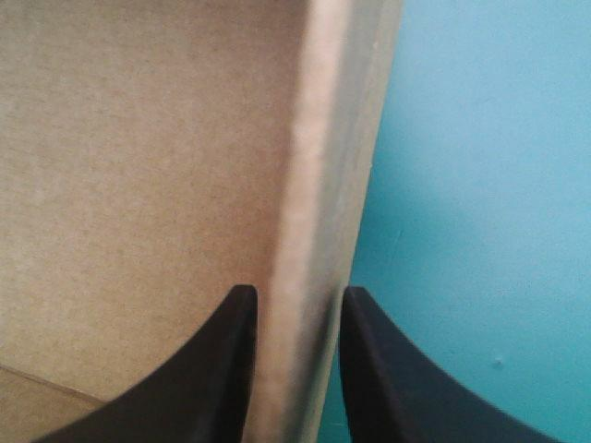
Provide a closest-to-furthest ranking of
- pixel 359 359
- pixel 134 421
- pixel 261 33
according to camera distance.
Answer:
1. pixel 134 421
2. pixel 359 359
3. pixel 261 33

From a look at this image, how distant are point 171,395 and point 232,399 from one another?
0.017m

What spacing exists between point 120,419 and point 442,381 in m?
0.051

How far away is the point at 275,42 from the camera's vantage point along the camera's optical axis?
6.23 inches

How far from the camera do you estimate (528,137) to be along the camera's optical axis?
174 millimetres

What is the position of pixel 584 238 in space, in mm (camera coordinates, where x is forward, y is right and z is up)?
(176, 111, -15)

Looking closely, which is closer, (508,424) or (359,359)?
(508,424)

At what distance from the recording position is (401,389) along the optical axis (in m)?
0.074

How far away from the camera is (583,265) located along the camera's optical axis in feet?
0.584

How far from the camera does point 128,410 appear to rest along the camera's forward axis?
2.60 inches

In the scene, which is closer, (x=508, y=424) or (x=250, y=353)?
(x=508, y=424)

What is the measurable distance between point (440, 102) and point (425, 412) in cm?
13.4

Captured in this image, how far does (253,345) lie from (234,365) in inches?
0.90

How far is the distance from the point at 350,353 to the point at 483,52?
0.412ft

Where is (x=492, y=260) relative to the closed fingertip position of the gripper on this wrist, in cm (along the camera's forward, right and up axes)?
(6.0, 7.7, 0.8)

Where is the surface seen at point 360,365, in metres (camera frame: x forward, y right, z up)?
(0.096, 0.014, -0.035)

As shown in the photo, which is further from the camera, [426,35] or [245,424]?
[426,35]

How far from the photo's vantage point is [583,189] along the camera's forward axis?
17.4 cm

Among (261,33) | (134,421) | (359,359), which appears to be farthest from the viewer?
(261,33)

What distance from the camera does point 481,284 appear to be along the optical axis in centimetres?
18.5

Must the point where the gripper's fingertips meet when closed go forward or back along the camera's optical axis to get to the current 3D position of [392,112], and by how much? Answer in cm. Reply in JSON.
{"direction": "forward", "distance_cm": 5.7}

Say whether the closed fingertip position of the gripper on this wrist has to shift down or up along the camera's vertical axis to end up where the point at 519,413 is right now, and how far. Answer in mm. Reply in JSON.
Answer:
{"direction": "down", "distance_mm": 56}

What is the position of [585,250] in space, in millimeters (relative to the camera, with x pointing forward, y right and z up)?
(177, 112, -19)

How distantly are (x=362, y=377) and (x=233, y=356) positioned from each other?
27 millimetres

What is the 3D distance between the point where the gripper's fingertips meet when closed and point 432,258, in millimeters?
84

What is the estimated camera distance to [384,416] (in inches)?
2.89

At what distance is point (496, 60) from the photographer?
17.1 cm
